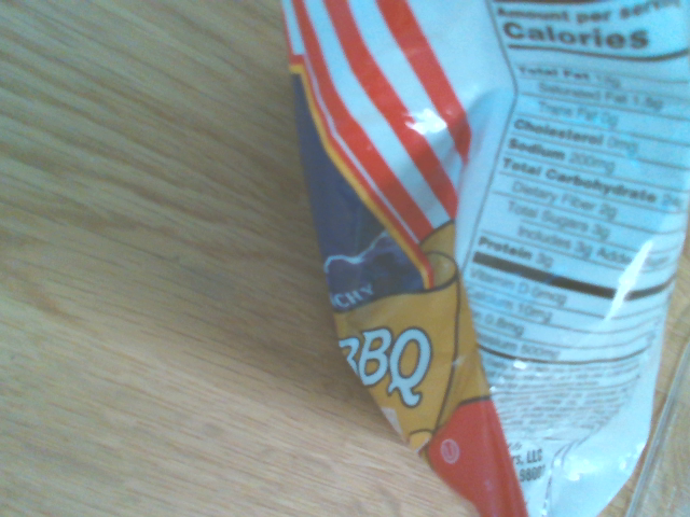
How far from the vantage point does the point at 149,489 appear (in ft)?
0.485

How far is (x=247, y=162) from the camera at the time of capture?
15.9 cm

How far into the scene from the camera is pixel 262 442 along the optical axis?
0.163 m

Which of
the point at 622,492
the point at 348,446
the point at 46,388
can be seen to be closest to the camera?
the point at 46,388

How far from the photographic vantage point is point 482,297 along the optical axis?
0.342 feet

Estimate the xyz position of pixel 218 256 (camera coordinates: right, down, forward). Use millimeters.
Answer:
(-30, 1, 155)

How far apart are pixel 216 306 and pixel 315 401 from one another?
0.038 meters

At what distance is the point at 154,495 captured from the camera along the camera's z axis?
0.149m

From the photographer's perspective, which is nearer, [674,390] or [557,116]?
[557,116]

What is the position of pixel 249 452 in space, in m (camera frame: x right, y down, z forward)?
(-0.024, 0.049, 0.161)

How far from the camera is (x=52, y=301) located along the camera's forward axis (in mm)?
136

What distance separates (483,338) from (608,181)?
31mm

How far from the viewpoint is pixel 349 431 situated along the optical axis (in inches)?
6.95

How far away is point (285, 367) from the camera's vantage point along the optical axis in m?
0.165

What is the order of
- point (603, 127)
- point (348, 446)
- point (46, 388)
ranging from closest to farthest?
point (603, 127)
point (46, 388)
point (348, 446)

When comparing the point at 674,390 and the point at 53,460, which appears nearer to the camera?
the point at 53,460

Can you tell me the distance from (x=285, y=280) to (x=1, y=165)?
6.7cm

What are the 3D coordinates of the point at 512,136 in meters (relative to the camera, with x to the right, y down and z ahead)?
(0.024, -0.017, 0.096)

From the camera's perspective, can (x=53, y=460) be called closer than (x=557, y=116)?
No

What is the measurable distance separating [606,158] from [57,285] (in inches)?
4.23

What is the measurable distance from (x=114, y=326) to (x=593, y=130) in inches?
4.09

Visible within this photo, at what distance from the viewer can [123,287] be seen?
143mm

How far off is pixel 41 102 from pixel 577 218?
0.106m
